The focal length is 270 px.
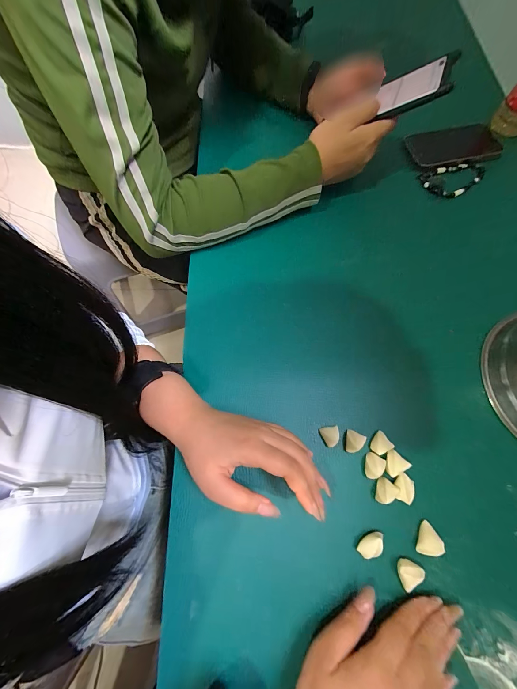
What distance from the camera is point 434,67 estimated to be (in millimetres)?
340

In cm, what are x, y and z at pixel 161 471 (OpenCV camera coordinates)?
(-13.9, 18.2, 39.2)

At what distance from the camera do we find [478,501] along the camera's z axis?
301 mm

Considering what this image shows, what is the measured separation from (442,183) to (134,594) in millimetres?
758

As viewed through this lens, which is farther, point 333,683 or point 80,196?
point 80,196

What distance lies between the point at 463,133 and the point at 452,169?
0.297ft

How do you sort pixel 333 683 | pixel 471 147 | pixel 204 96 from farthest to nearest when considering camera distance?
1. pixel 204 96
2. pixel 471 147
3. pixel 333 683

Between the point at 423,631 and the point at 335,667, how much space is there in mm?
87

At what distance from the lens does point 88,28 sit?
24.3 centimetres

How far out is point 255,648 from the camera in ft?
0.845

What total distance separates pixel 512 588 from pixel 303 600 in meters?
0.211

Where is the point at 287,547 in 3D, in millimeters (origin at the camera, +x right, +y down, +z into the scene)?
(30, 211, 284)

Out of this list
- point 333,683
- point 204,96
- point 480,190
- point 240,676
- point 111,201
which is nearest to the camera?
point 333,683

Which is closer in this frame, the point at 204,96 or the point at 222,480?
the point at 222,480

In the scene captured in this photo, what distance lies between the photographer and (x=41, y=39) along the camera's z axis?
0.796 feet

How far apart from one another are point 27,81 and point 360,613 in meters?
0.723

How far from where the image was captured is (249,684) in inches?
9.74

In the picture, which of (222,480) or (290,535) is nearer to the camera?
(222,480)

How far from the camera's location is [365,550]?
0.274 m

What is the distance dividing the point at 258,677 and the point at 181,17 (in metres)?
0.691

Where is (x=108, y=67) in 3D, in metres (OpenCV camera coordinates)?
(-0.146, -0.269, 0.264)

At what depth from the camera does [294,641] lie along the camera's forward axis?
0.259 meters

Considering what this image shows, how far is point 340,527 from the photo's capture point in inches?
11.40
